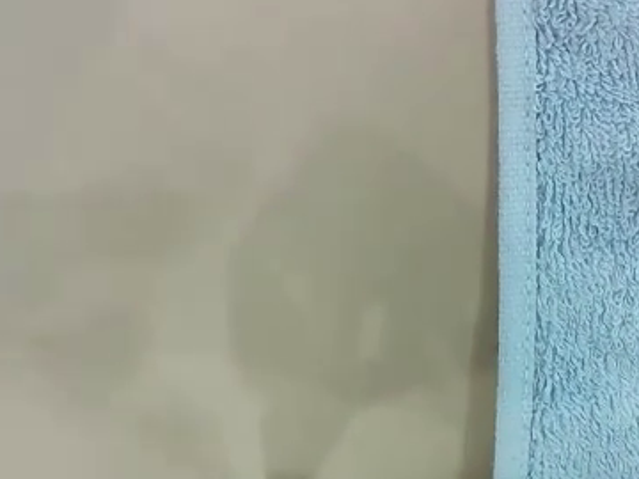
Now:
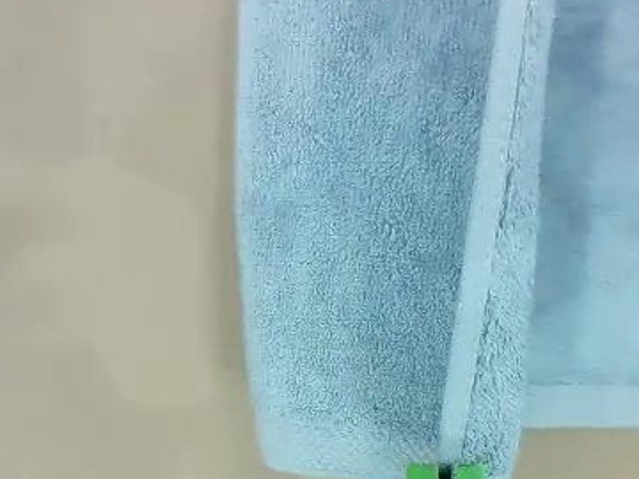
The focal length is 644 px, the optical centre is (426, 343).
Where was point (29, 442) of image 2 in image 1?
out of view
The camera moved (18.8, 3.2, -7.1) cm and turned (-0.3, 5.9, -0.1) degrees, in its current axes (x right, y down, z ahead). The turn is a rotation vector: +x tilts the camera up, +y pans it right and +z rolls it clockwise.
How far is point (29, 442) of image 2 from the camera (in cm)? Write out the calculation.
Same point in image 1: out of view, so can't triangulate
Depth by eye: about 23.6 cm
